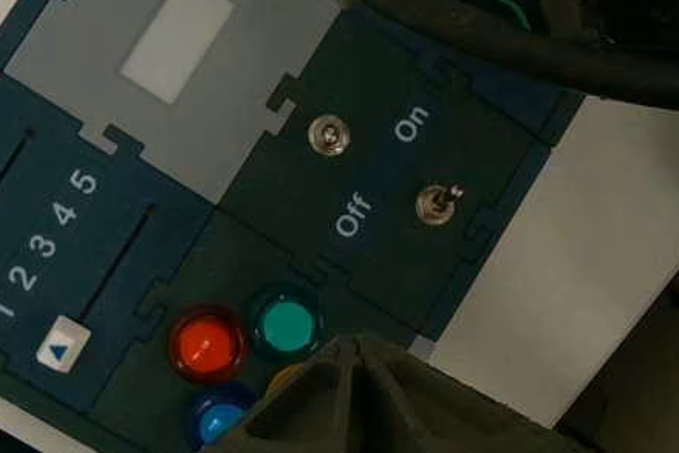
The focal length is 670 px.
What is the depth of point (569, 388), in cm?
38.8
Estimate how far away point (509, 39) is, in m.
0.108
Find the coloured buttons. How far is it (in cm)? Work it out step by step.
Location: (209, 345)
Edge pixels: (169, 346), (248, 346)
Apparent size = 248 − 169 = 79 px
True size ≈ 3.1 cm
Distance from the camera = focal length × true size ÷ apparent size = 670 × 3.1 ÷ 79 = 26.3 cm
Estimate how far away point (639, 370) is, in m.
0.577
